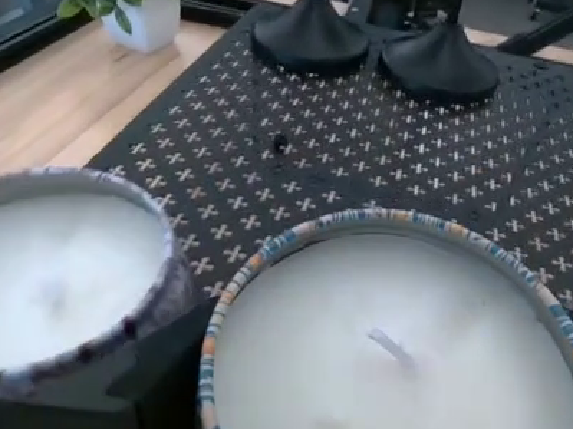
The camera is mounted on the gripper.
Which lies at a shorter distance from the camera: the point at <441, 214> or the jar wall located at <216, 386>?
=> The jar wall located at <216, 386>
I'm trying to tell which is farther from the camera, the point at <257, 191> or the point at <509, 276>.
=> The point at <257, 191>
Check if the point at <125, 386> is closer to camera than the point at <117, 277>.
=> Yes
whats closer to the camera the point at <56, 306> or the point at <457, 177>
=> The point at <56, 306>
